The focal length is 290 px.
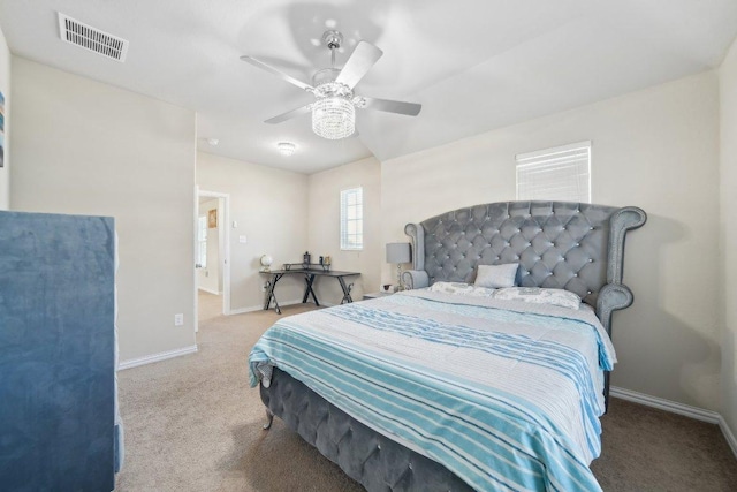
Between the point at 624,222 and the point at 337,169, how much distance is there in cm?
441

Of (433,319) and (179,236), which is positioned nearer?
(433,319)

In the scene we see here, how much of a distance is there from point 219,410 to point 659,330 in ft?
11.6

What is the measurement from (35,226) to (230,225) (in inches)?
159

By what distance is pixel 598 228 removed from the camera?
257 cm

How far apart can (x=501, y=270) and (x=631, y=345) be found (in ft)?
3.78

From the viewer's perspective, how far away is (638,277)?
2434mm

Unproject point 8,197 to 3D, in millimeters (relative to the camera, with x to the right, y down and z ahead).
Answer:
(-3003, -404, 2445)

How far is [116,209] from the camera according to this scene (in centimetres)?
295

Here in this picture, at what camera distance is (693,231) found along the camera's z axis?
222cm

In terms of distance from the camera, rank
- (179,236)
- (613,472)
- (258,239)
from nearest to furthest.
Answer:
(613,472), (179,236), (258,239)

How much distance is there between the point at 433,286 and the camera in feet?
10.6

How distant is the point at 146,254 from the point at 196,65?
1.97 meters

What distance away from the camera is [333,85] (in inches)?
78.0

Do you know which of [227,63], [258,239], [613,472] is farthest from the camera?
[258,239]

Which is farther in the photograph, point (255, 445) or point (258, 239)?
point (258, 239)

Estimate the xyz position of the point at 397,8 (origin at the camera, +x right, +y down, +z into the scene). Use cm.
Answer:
(19, -156, 192)

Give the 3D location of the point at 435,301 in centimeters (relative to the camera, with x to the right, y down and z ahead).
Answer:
(59, 49, 259)

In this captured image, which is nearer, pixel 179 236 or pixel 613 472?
pixel 613 472

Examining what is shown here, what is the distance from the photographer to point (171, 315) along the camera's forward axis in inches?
130

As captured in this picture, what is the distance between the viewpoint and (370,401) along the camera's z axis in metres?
1.29

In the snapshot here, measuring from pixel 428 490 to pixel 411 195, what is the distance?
3369 millimetres

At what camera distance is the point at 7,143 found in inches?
93.9
